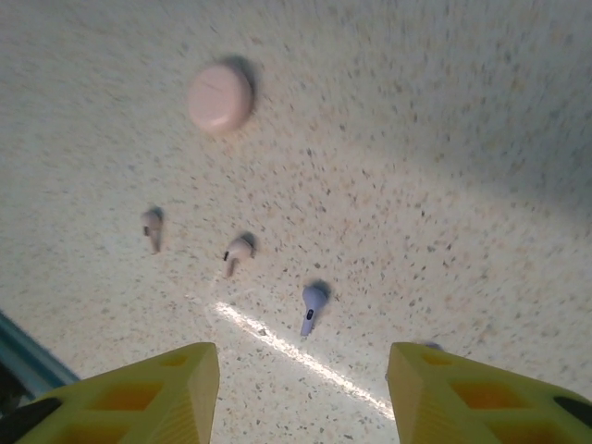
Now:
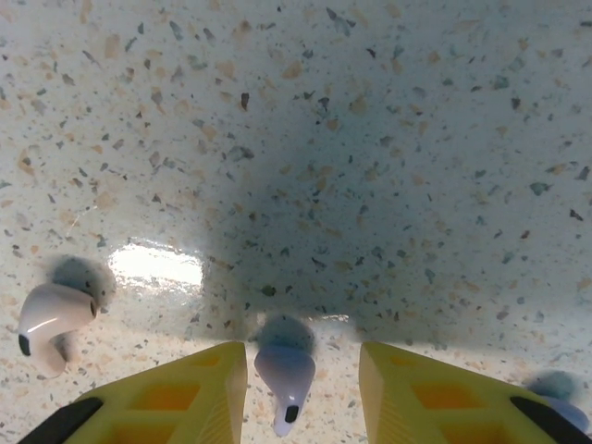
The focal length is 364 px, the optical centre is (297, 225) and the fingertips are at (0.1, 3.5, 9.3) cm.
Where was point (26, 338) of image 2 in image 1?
[228, 253]
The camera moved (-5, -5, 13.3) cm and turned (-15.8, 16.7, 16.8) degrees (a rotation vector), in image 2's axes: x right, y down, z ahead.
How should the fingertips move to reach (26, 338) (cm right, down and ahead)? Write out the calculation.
In image 1: (228, 253)
Lens distortion: small
Corrected for the turn = (228, 253) rotated by (15.8, -16.7, -16.8) degrees = (105, 188)
Disparity in y = 188 - 338 = -150 px
Pixels from centre = 188 - 225 = -37 px
Depth = (focal length * move down - pixels from centre * move ahead) / disparity = (364 * (-5) - (-37) * 13.3) / (-150) = (-1820 - (-492.1)) / (-150) = -1327.9 / (-150) = 8.9 cm
Right of the camera = (x - centre x) * depth / focal length = (26 - 297) * 8.9 / 364 = -6.6 cm
Down from the camera = (y - centre y) * depth / focal length = (338 - 225) * 8.9 / 364 = 2.8 cm
Offset = (right, down, depth) - fingertips = (-6.6, 2.8, 8.9) - (0.1, 3.5, 9.3) = (-6.7, -0.7, -0.4) cm
Between the fingers? no
